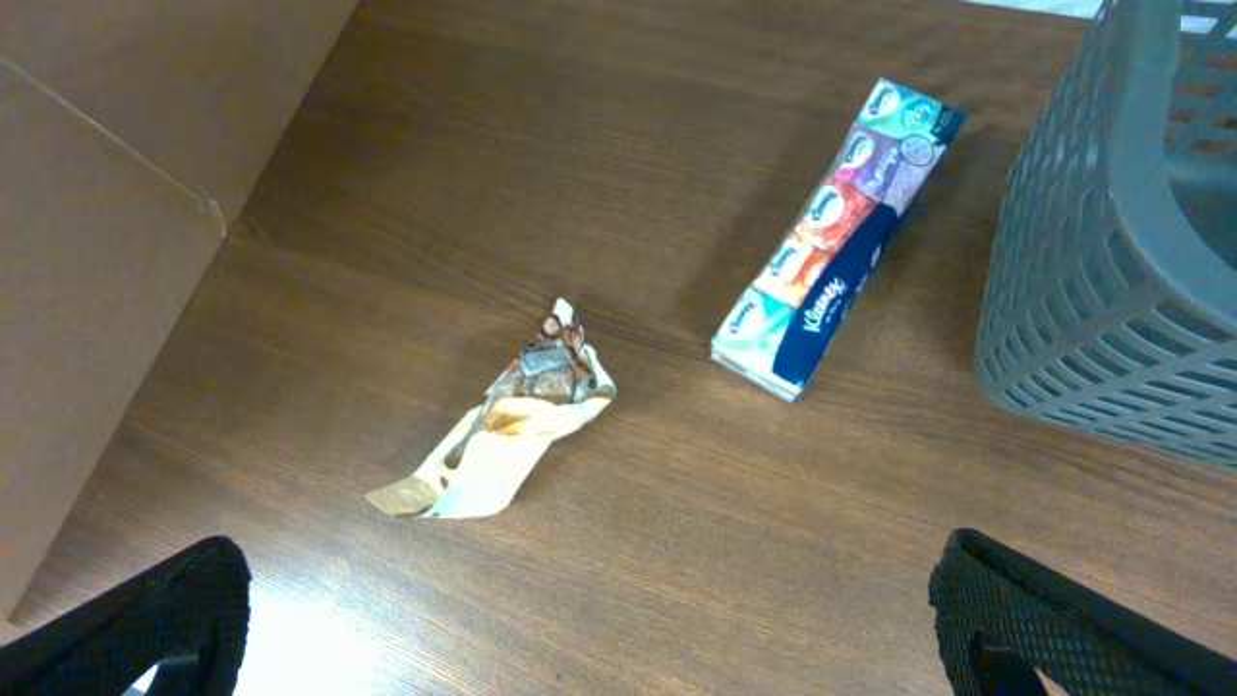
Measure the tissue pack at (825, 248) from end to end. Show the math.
Physical size ≈ 26.8 cm
Edge pixels: (748, 380), (918, 93)
Apparent size = √((918 − 748)² + (380 − 93)²) = 334 px
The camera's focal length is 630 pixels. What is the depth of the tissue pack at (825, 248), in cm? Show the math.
Distance = focal length × physical size / apparent size = 630 × 26.8 / 334 = 50.6 cm
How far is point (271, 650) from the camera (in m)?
0.09
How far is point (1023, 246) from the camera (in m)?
0.38
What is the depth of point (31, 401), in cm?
49.4
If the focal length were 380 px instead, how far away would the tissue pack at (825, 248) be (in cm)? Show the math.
Distance = focal length × physical size / apparent size = 380 × 26.8 / 334 = 30.5 cm
